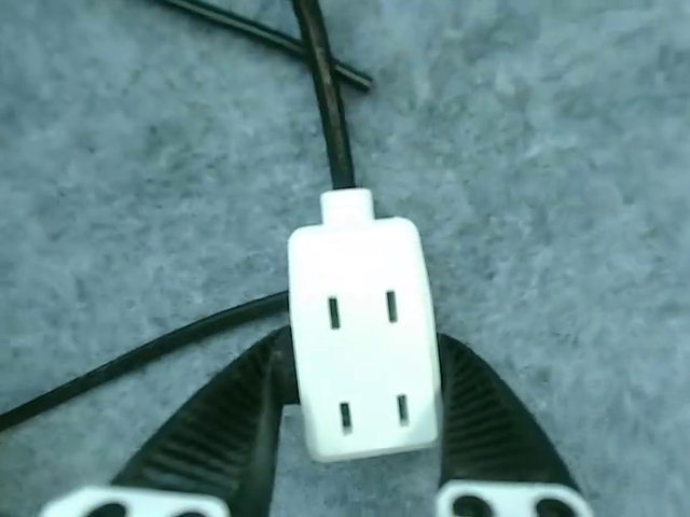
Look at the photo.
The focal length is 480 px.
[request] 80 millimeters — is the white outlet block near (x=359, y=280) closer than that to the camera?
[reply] No.
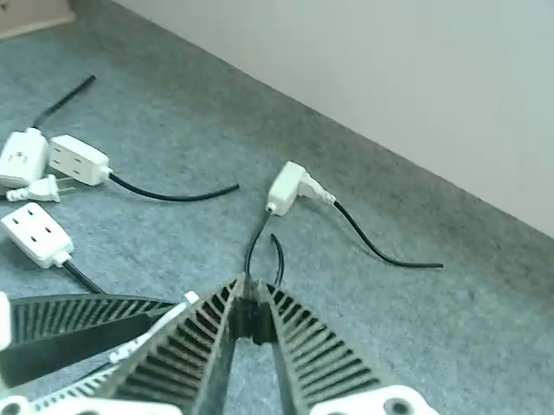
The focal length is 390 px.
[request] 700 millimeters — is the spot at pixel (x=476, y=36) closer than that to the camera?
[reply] Yes.
